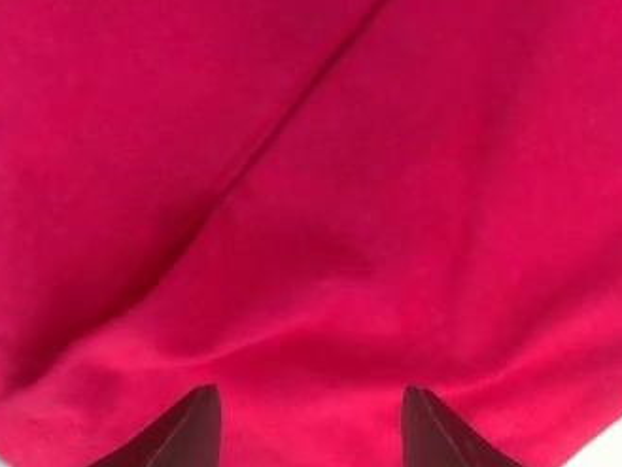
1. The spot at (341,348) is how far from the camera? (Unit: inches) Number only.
8.1
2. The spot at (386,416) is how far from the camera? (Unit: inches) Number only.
8.2
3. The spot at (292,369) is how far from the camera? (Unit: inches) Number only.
8.1
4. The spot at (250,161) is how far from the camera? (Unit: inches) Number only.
7.8
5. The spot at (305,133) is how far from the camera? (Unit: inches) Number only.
7.7
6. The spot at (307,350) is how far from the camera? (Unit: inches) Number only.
8.1
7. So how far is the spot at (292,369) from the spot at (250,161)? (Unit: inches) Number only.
2.3
